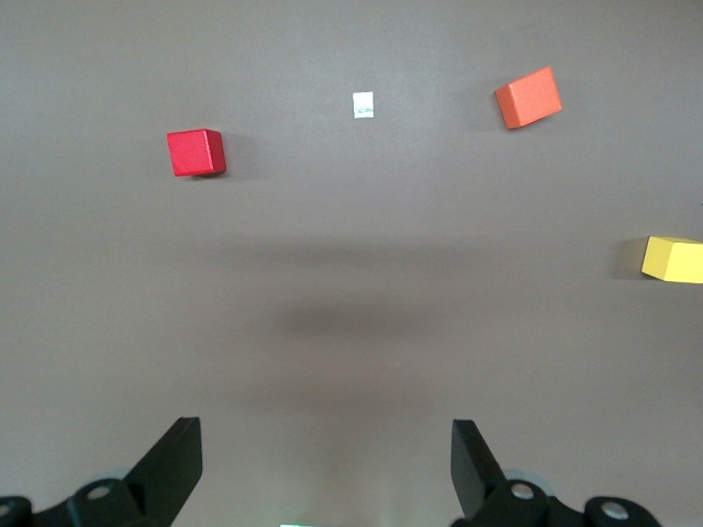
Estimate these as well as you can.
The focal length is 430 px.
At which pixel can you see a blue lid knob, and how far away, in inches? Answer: No blue lid knob in view, so I can't say.
